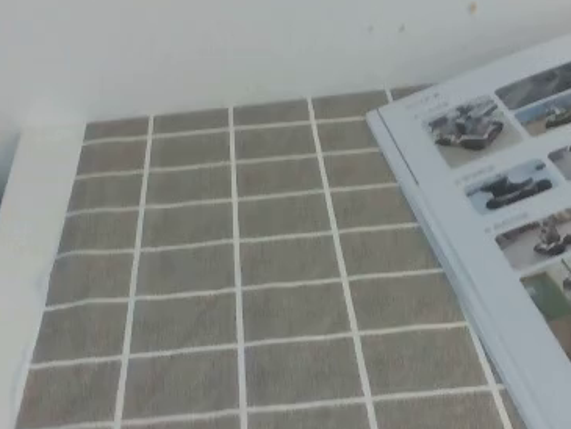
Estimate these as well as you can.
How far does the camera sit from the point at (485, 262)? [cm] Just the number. 45.1
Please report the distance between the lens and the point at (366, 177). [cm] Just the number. 54.0
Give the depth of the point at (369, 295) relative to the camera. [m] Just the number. 0.447
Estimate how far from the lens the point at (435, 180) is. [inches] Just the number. 20.5
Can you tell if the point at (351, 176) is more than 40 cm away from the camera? yes
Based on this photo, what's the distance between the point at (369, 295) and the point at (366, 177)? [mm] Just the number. 111
